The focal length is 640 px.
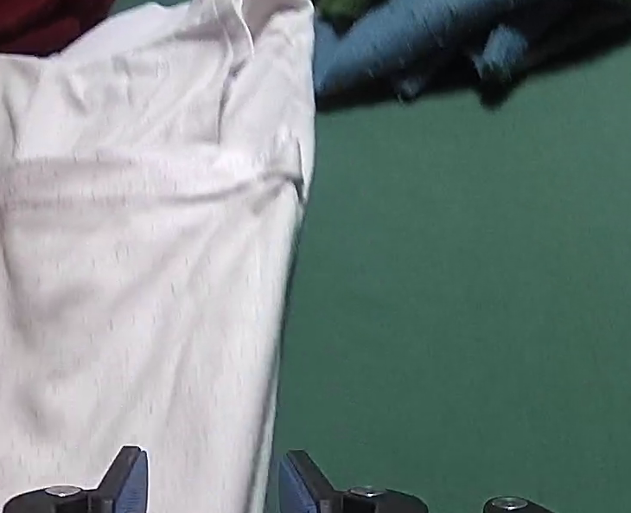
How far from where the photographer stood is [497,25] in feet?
0.907

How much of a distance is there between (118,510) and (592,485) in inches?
5.38

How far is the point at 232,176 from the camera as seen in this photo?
0.917 feet

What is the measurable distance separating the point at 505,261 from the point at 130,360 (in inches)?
5.54

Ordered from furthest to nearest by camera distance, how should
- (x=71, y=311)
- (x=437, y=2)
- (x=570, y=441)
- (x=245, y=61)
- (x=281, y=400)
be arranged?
(x=245, y=61) → (x=437, y=2) → (x=71, y=311) → (x=281, y=400) → (x=570, y=441)

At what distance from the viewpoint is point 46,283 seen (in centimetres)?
25.7

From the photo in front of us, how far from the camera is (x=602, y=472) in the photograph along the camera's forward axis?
6.70 inches

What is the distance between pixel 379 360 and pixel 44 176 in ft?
0.583

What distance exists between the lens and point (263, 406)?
0.673 ft

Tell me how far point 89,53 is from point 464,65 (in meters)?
0.246

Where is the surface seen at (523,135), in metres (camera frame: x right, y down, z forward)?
(0.091, -0.053, 0.268)

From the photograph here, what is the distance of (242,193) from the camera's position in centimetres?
27.1

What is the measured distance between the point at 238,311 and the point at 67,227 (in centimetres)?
9.9

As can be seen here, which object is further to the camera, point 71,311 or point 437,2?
point 437,2

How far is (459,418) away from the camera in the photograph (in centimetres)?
19.5

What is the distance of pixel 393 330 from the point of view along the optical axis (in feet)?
0.733

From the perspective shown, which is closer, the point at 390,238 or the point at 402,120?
the point at 390,238

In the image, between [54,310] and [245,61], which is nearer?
[54,310]

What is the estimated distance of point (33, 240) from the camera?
0.271 meters

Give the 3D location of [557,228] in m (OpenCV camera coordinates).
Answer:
(0.091, -0.011, 0.231)

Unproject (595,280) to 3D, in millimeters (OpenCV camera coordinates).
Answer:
(99, 7, 213)

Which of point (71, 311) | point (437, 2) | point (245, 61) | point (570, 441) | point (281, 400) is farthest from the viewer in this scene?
point (245, 61)

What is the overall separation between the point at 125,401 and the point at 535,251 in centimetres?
15.7
